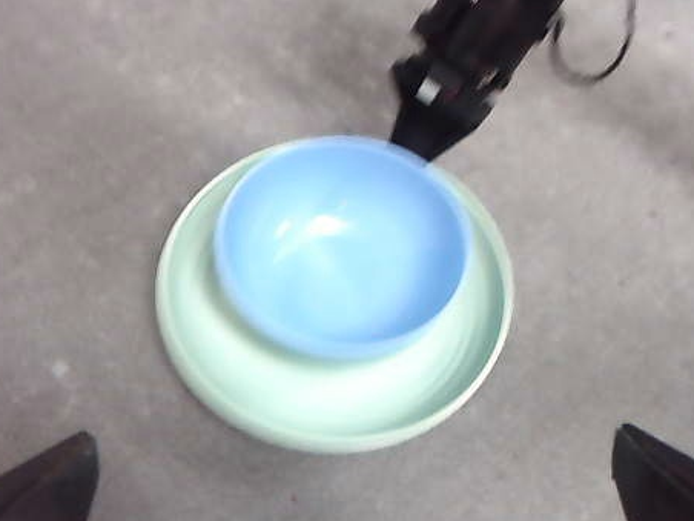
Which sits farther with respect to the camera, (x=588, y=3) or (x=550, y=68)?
(x=588, y=3)

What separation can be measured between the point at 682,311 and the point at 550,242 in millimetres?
100

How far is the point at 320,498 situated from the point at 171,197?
23.2 cm

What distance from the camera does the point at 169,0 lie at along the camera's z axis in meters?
0.624

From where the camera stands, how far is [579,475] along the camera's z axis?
390 mm

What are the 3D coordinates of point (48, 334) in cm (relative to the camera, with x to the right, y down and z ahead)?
(-17.1, 4.3, 40.4)

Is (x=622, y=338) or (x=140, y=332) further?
(x=622, y=338)

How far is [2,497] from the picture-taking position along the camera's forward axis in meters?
0.097

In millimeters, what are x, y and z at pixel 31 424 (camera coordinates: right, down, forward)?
(-166, 87, 369)

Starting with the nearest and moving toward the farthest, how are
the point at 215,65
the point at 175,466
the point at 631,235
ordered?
the point at 175,466 < the point at 631,235 < the point at 215,65

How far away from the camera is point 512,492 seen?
37.8cm

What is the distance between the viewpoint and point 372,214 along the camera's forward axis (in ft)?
1.540

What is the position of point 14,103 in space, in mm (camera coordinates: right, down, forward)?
(-242, -114, 519)

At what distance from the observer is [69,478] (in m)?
0.111

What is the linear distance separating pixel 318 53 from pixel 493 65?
0.780 feet

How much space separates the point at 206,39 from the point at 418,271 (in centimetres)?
29.6

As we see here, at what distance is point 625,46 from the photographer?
0.675m

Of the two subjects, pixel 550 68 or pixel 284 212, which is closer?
pixel 284 212

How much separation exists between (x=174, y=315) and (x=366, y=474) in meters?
0.138

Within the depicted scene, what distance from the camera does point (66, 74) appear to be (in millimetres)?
547

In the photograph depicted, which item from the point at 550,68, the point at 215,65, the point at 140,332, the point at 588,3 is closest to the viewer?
the point at 140,332

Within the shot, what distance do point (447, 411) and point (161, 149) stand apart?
0.283 m

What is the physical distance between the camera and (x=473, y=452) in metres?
0.390
